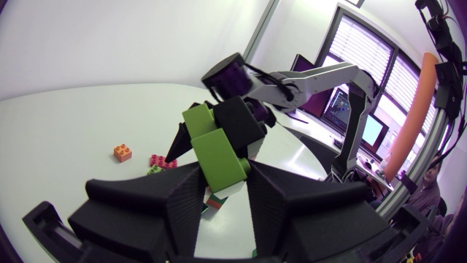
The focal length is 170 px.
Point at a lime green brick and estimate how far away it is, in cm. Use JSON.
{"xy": [226, 169], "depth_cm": 8.4}
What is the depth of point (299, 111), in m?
1.880
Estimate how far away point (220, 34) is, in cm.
104.0
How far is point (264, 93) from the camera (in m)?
0.234
